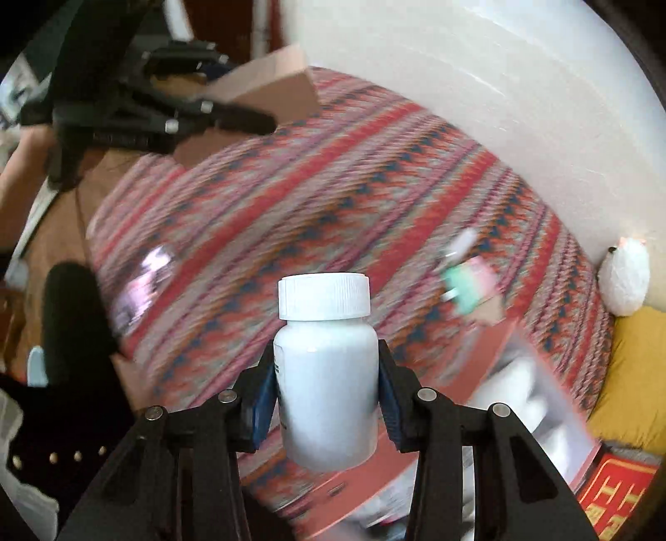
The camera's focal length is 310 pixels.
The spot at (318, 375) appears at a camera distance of 7.6 centimetres.
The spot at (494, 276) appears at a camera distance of 36.1 centimetres.
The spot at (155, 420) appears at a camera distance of 5.5 centimetres.
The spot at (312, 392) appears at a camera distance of 7.7 centimetres.
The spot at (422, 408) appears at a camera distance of 6.5 centimetres.
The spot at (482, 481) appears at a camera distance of 4.5 centimetres.
